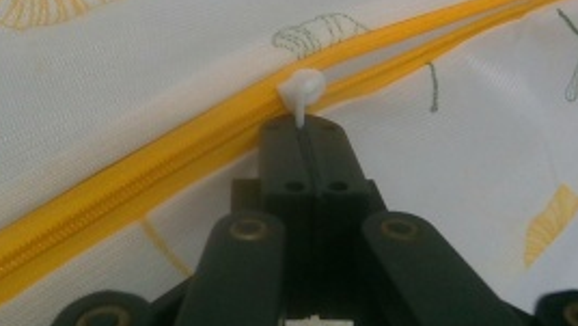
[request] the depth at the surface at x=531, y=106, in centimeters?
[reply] 20.8
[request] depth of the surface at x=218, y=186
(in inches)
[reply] 4.6
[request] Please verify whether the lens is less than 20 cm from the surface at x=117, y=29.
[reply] yes
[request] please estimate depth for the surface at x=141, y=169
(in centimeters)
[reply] 10.0
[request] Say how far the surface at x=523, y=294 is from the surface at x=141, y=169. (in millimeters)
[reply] 174
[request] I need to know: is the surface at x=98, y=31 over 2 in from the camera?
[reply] yes
